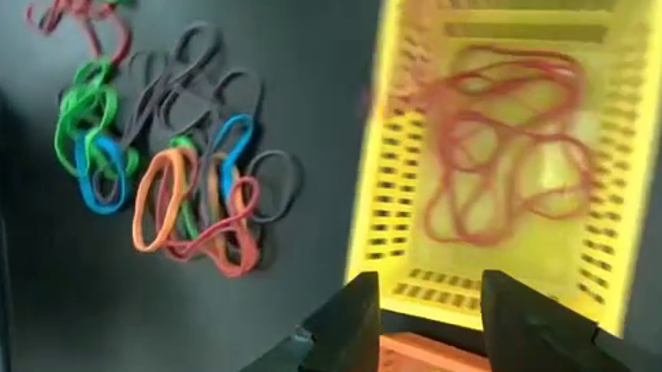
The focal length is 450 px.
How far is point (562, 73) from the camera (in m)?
0.224
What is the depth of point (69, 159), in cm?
33.4
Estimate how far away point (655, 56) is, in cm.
16.7
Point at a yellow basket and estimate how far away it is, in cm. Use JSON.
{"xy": [390, 179], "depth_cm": 21.8}
